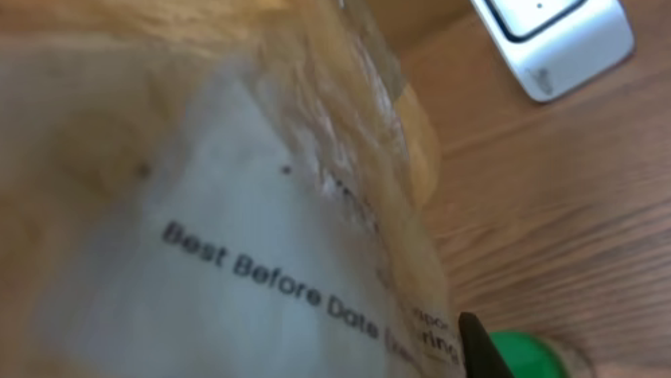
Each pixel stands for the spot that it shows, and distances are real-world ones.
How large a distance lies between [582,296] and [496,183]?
124 mm

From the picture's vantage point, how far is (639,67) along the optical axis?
1.143 ft

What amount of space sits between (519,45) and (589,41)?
53 mm

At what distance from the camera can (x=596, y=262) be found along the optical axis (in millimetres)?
325

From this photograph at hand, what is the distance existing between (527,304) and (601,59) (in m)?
0.214

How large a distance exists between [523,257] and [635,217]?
0.294ft

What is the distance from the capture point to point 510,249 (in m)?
0.374

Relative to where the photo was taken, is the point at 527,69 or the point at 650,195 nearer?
the point at 650,195

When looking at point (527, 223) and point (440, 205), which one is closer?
point (527, 223)

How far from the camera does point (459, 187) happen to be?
428mm

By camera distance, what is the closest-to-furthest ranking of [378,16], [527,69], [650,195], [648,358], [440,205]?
[648,358] → [650,195] → [527,69] → [440,205] → [378,16]

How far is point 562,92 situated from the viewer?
0.380 metres

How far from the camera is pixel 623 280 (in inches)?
12.21

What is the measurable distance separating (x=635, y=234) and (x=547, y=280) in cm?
7.3

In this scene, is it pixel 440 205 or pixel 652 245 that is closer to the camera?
pixel 652 245

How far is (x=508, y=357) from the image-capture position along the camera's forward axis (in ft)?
0.878

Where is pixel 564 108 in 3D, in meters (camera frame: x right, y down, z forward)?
(0.206, -0.073, 0.381)

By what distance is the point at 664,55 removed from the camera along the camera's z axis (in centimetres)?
33.8

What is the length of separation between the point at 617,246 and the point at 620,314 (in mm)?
50

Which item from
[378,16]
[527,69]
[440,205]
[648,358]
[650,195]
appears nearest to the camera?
[648,358]

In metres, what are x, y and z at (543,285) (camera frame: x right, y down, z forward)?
(0.170, 0.079, 0.346)

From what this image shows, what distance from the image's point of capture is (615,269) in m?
0.316

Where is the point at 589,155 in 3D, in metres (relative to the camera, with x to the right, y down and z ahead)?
(0.214, -0.028, 0.354)
